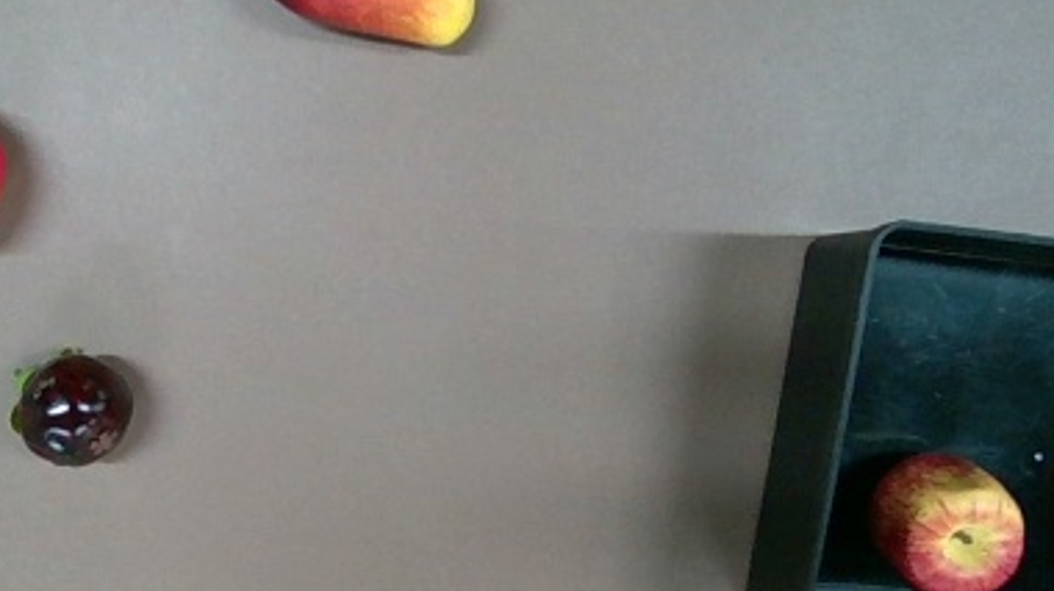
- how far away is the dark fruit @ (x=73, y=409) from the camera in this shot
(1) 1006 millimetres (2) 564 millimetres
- 2
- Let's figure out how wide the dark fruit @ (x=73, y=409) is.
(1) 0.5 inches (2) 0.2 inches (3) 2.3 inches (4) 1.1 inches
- 3
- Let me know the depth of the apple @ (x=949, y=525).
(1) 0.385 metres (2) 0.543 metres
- 2
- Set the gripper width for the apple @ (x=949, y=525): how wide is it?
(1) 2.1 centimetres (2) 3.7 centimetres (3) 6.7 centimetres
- 3
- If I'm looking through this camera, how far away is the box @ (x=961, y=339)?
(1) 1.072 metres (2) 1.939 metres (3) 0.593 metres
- 3
